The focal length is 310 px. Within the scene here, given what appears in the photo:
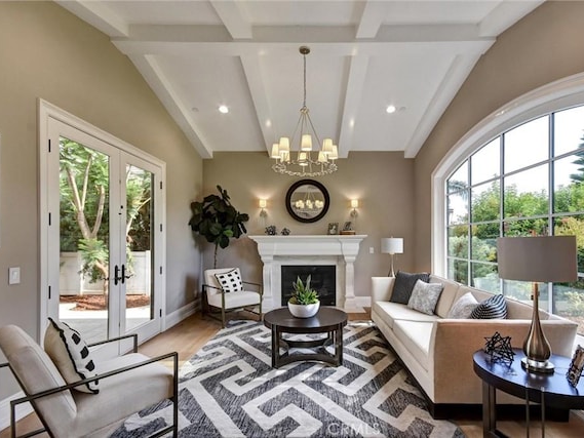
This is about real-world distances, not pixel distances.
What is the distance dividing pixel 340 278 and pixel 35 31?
513cm

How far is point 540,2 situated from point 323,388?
393cm

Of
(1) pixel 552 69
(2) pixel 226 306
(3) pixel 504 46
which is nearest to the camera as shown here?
(1) pixel 552 69

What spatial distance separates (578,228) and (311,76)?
11.0 feet

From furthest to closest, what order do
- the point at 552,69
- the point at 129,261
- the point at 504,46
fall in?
the point at 129,261, the point at 504,46, the point at 552,69

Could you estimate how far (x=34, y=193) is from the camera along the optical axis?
265 cm

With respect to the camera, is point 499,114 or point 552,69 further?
point 499,114

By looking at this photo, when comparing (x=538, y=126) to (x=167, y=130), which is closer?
(x=538, y=126)

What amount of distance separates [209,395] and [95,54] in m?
3.54

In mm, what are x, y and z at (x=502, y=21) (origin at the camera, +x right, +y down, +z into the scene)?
(2100, -1974, 3035)

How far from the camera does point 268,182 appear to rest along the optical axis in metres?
6.05

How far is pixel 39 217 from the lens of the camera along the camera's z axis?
8.80 feet

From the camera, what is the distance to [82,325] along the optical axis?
321 centimetres

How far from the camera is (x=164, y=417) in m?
2.40

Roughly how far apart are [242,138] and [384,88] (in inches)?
102

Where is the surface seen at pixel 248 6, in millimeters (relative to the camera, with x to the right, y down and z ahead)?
(-426, -2132, 3173)

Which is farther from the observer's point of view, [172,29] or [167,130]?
[167,130]

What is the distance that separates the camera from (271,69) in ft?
13.5

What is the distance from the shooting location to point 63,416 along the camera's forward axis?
171 centimetres

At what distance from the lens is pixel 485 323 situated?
225 cm

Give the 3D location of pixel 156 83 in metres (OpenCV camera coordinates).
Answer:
(-1.79, -1.80, 4.26)

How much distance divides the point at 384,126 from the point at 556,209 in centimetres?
304

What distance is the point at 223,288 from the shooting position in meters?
5.02
